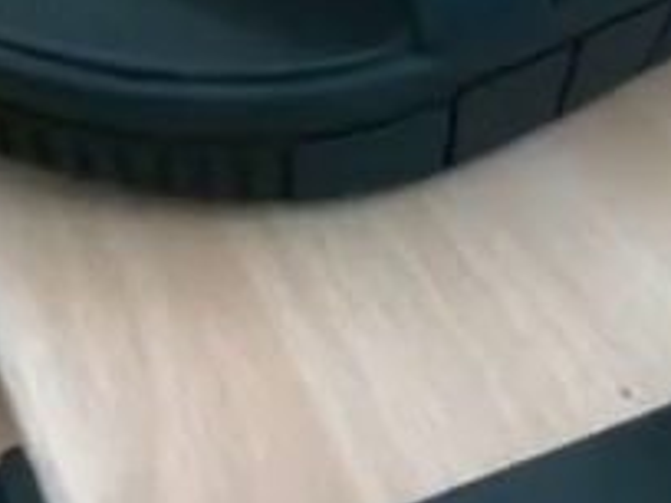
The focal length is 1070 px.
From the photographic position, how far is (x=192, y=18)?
149mm

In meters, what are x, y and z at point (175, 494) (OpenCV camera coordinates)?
(-0.017, 0.027, 0.121)

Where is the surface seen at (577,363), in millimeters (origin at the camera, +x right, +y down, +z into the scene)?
(31, 14, 135)

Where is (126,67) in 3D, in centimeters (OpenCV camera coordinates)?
(-2.5, -2.2, 14.0)

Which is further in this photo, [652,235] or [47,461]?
[652,235]

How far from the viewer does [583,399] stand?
13.1cm

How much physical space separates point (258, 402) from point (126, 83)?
43 millimetres

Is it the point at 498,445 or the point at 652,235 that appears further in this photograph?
the point at 652,235

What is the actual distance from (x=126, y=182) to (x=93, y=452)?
0.041 metres

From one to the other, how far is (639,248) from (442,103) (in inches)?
1.38

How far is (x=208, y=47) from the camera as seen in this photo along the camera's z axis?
14.4cm

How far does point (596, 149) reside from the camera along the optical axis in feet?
0.551

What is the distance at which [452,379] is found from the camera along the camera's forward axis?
0.438 feet

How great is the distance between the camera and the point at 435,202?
6.23 inches

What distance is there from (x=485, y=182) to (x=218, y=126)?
0.138ft

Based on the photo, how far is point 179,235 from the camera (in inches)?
5.98

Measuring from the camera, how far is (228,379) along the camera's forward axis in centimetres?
13.4

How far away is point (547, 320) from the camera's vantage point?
0.462 feet

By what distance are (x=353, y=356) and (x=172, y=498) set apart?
1.14 inches

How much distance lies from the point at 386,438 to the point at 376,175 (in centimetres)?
4.3
